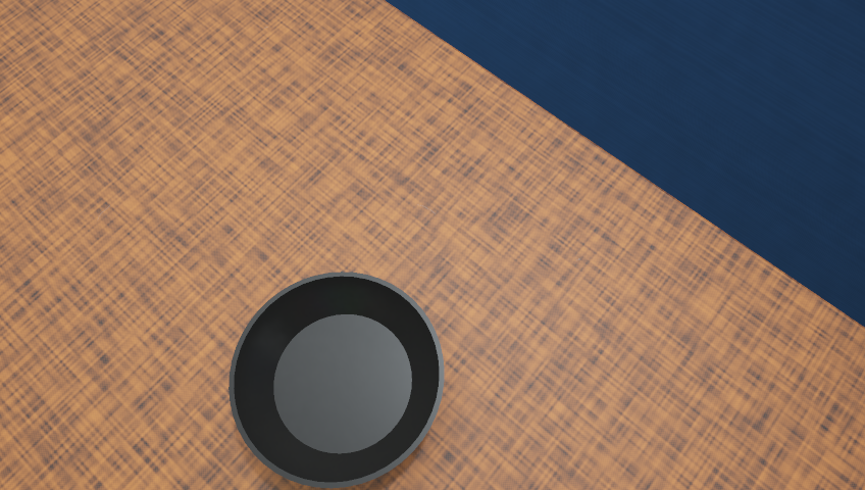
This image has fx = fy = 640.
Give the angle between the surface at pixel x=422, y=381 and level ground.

53 deg

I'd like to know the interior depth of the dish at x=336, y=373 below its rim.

1.6 centimetres

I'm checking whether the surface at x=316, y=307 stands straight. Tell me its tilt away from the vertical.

37 deg

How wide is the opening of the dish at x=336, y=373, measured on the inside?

7.7 centimetres

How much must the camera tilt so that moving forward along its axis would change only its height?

22 deg

